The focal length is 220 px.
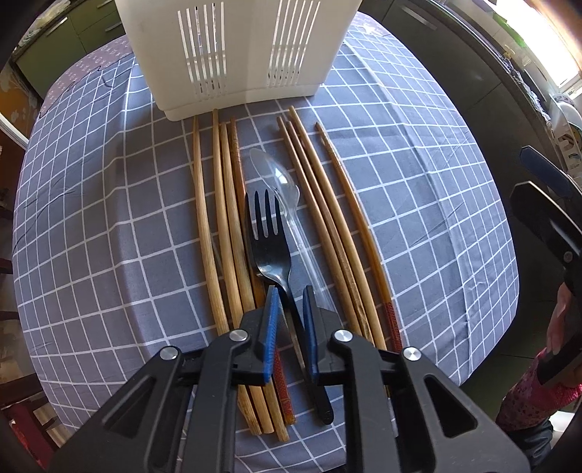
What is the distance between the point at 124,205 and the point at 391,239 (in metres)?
0.220

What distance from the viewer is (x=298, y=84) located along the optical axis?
163 mm

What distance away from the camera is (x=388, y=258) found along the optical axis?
16.6 centimetres

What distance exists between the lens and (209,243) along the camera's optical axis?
147 mm

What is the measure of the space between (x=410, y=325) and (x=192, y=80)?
0.258 meters

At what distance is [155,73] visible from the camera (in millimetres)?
101

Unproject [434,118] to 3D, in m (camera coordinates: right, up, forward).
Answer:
(0.186, 0.154, 0.211)

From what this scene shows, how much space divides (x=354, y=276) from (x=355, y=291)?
1.1 centimetres

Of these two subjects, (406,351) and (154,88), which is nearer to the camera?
(406,351)

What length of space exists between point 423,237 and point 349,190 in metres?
0.082

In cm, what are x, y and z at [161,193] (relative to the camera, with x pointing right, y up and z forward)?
(-9.8, 3.4, 15.0)

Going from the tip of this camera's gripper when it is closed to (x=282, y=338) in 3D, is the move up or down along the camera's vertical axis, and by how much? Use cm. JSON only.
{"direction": "down", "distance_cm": 3.4}

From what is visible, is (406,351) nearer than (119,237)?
Yes

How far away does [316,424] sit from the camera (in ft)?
0.433

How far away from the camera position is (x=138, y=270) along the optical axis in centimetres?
13.7

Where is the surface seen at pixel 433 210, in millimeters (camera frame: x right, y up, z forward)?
(138, 27, 182)

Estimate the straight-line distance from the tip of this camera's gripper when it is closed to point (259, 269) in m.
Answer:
0.026

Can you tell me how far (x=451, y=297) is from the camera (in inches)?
6.64

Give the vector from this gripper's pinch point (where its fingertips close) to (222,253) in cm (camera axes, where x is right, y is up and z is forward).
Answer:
(-4.5, 2.5, 1.6)

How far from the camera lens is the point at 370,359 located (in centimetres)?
6.4

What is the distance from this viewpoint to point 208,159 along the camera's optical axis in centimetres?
16.0

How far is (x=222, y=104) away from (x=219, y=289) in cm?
15.0

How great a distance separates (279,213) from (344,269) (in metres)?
0.061

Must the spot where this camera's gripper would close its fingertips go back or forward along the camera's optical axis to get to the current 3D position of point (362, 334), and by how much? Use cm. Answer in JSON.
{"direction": "forward", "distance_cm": 2.0}

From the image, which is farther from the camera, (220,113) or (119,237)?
(220,113)

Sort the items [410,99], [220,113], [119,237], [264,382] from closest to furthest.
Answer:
[264,382]
[119,237]
[220,113]
[410,99]

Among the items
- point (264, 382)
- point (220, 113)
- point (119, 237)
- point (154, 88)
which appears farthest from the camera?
point (220, 113)
